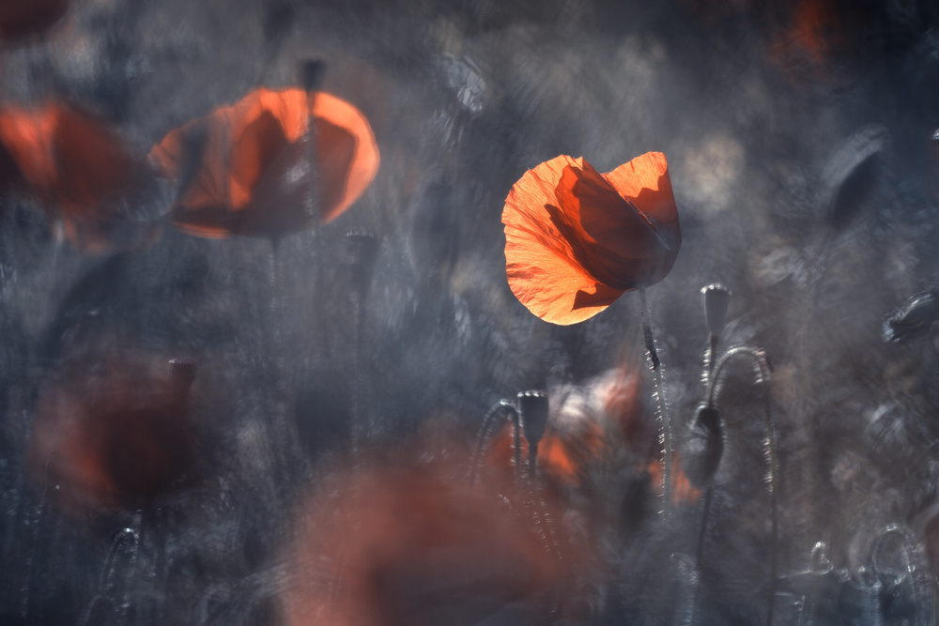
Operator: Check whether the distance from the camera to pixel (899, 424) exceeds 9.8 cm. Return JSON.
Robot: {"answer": true}
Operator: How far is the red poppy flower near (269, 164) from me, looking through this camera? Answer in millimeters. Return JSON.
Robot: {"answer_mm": 261}
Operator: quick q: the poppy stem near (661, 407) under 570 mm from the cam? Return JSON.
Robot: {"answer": true}
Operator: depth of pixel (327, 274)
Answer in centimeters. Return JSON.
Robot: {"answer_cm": 27.0}
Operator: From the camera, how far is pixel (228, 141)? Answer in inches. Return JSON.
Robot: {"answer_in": 10.6}
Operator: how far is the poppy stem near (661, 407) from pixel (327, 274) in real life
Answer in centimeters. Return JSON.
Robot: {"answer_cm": 12.0}
